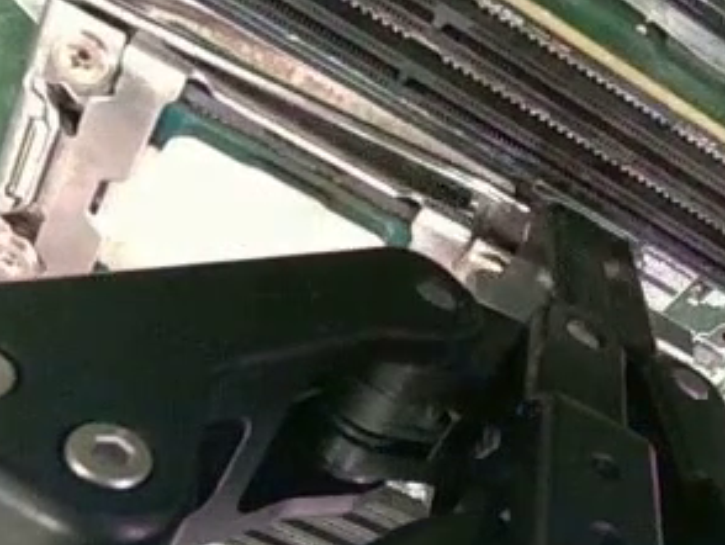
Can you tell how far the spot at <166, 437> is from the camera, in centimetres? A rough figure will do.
8 cm
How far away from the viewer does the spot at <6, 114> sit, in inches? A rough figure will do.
7 in
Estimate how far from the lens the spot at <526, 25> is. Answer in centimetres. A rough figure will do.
14 cm
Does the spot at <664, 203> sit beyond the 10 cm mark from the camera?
yes
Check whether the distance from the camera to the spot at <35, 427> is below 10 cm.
yes
